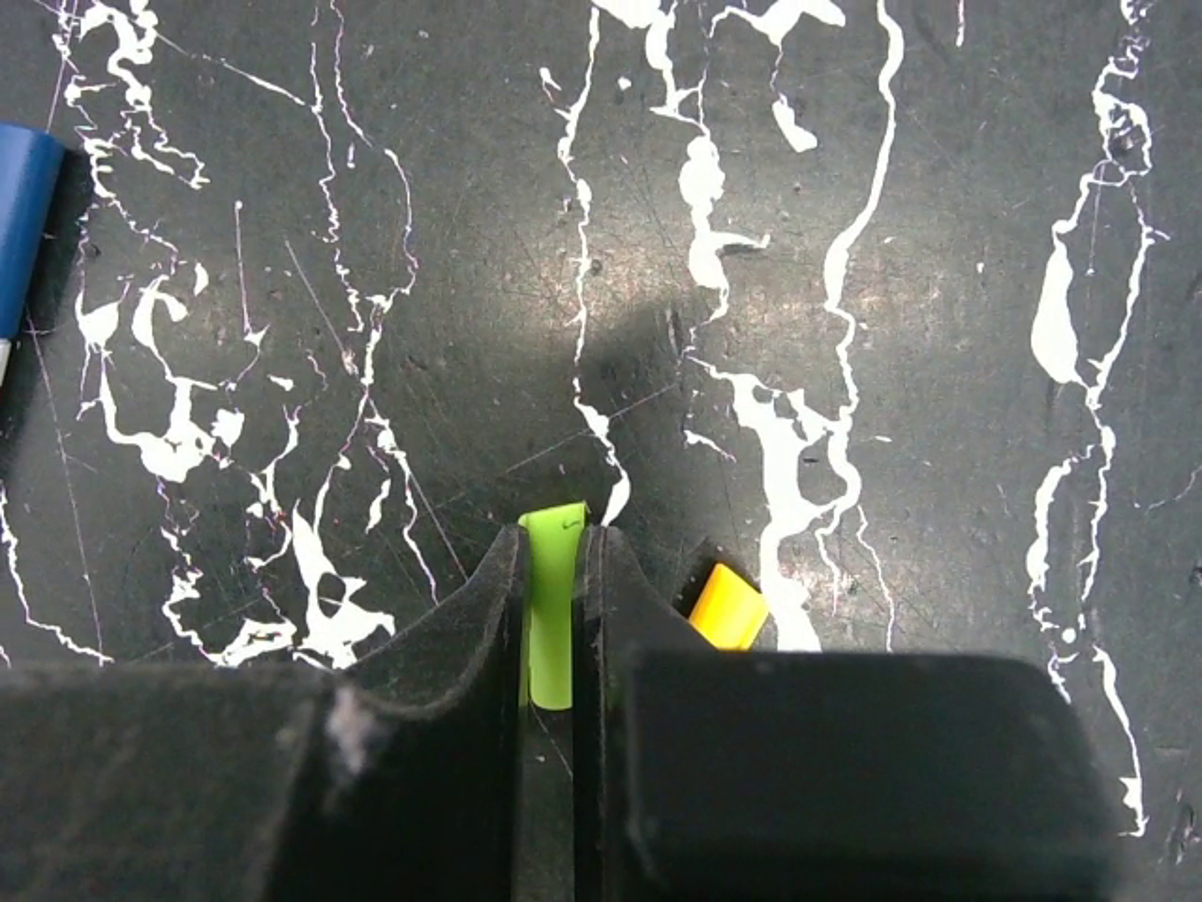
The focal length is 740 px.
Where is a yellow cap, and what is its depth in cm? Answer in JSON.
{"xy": [727, 615], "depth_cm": 14.6}
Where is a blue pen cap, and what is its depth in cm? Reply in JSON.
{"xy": [30, 155], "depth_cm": 14.0}
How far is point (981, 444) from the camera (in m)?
0.147
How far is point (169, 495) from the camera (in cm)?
15.7
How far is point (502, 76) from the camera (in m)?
0.142
